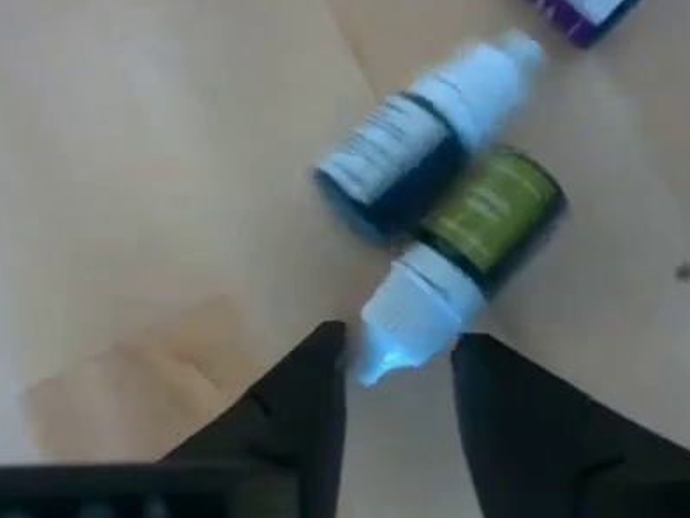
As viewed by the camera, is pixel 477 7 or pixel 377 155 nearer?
pixel 377 155

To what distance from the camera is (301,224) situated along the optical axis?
109 mm

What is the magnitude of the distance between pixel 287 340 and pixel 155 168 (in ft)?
0.135

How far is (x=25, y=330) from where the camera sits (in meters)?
0.105

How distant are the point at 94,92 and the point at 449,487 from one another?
3.96 inches

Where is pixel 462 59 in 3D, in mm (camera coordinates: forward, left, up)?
(99, -21, 35)

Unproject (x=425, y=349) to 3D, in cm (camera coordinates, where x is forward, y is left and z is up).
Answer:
(9.4, -1.3, -1.5)

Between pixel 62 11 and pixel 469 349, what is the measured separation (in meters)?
0.098

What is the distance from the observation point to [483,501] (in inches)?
3.52

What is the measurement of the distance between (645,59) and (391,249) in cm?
6.6

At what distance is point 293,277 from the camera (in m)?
0.108

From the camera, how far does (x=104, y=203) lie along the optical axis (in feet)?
0.351

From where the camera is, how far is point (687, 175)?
0.374 ft

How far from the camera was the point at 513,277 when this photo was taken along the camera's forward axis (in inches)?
4.35

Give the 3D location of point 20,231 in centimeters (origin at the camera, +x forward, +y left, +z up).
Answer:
(10.6, 6.0, 0.5)

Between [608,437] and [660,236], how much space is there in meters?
0.064

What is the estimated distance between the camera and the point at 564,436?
0.065 meters

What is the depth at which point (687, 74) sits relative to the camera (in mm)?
115

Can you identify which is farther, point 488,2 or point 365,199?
point 488,2

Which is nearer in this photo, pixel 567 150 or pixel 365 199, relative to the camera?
pixel 365 199

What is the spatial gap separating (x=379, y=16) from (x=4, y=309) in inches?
3.55
